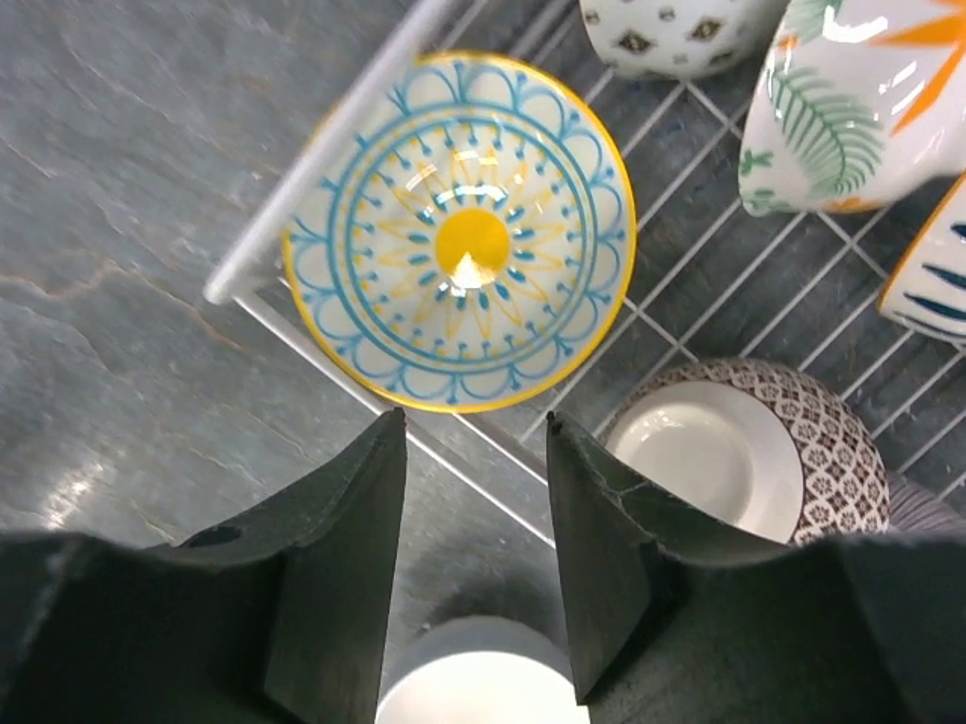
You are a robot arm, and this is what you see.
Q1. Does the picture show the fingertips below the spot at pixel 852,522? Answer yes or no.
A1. No.

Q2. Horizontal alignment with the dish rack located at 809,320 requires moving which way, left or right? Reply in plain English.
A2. right

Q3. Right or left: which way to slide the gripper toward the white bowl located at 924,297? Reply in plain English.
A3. From what I can see, right.

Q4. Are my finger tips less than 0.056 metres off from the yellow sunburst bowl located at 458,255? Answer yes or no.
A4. no

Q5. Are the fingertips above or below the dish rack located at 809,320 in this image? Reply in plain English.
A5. The fingertips appear below the dish rack located at 809,320 in the image.

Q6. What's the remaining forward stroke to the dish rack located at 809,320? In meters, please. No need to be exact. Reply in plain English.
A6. 0.14 metres ahead.

